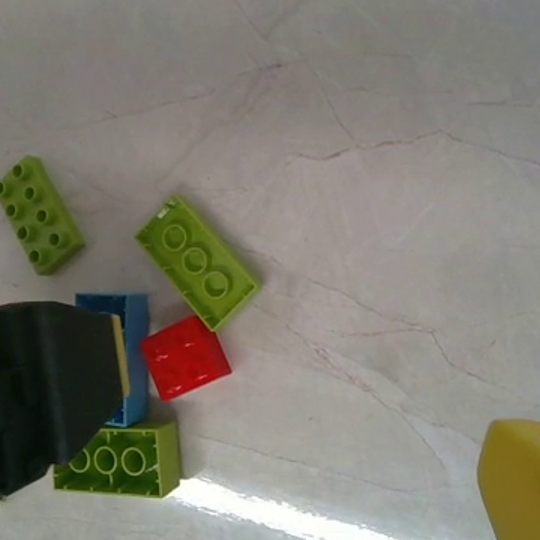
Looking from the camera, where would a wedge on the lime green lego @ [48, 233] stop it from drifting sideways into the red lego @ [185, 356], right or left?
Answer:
right
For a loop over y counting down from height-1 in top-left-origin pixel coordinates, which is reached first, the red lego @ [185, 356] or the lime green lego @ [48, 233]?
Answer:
the red lego
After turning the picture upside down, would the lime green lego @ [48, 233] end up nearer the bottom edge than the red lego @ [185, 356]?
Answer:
yes
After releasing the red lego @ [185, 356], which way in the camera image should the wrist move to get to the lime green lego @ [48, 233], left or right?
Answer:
left
